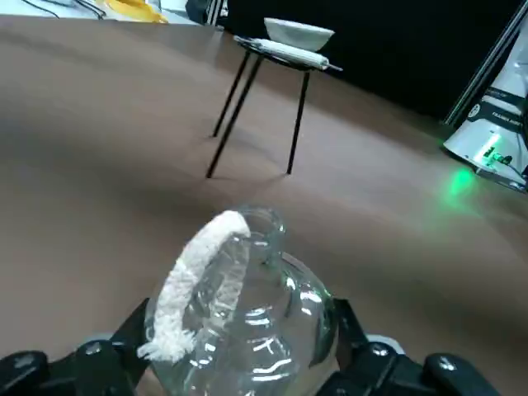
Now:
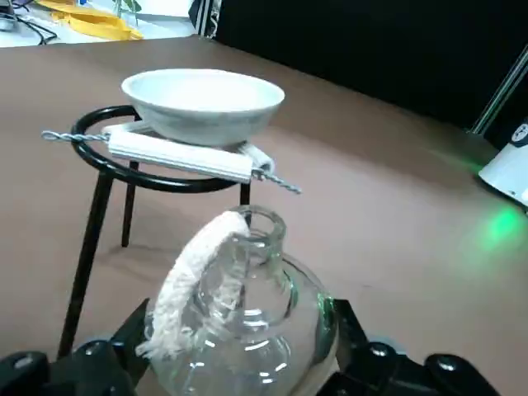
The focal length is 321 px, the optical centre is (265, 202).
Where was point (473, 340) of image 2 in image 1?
[424, 211]
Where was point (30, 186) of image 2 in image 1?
[145, 100]
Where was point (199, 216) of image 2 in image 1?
[250, 131]
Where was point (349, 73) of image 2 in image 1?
[342, 66]
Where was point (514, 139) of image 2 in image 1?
[469, 115]
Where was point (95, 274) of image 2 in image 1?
[202, 144]
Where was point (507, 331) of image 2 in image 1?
[446, 212]
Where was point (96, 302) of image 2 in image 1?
[208, 154]
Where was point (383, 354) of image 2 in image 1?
on the gripper
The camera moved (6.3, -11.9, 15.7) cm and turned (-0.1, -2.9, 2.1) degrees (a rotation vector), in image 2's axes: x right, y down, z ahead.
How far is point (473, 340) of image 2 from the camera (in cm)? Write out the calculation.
Same point in image 1: (424, 211)
Lens distortion: small
Without the rotation = (424, 211) rotated by (0.1, 2.9, -2.1) degrees = (445, 204)
Parallax in y = 204 − 340 = -136 px
Pixels from centre = 204 − 202 = 2 px
Depth = (focal length × move down − pixels from centre × move ahead) / parallax = (321 × (-11.9) − 2 × 15.7) / (-136) = (-3819.9 − 31.4) / (-136) = -3851.3 / (-136) = 28.3 cm
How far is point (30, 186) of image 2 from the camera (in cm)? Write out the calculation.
Same point in image 1: (145, 100)
Lens distortion: small
Without the rotation = (145, 100) rotated by (0.1, 2.9, -2.1) degrees = (160, 105)
Parallax in x = 160 − 30 = 130 px
Pixels from centre = 160 − 265 = -105 px
Depth = (focal length × move right − pixels from centre × move ahead) / parallax = (321 × 6.3 − (-105) × 15.7) / 130 = (2022.3 − (-1648.5)) / 130 = 3670.8 / 130 = 28.2 cm
